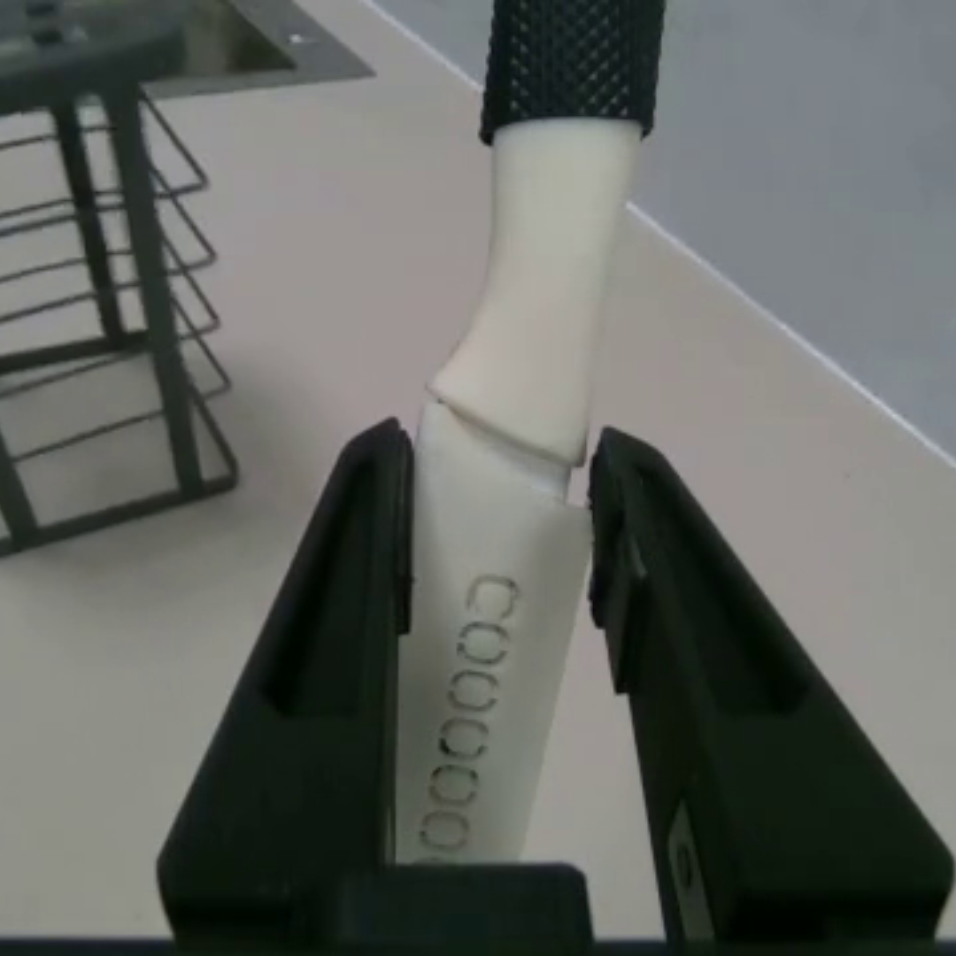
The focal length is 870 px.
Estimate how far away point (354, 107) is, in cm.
63.7
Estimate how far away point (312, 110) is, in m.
0.63
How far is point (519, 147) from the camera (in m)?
0.10
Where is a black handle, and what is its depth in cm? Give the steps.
Position in the image: (572, 51)
Endpoints: (487, 71), (657, 71)
Apparent span = 657 - 487 = 170 px
True span ~ 2.0 cm
Distance from the camera = focal length * true span / apparent span = 870 * 2.0 / 170 = 10.2 cm
